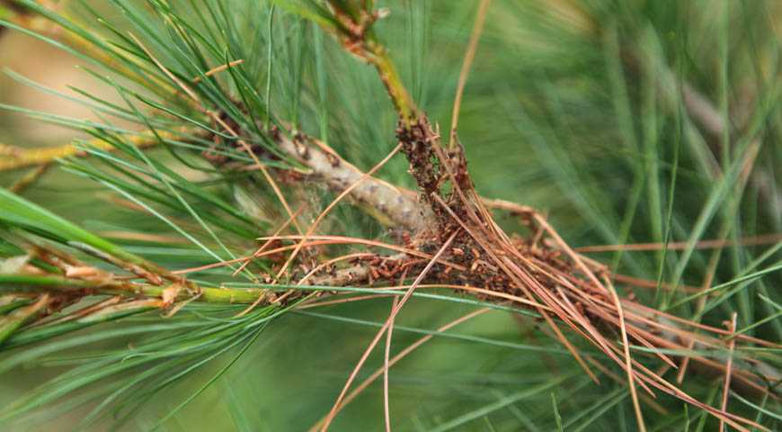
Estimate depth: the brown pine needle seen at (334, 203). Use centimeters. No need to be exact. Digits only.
27
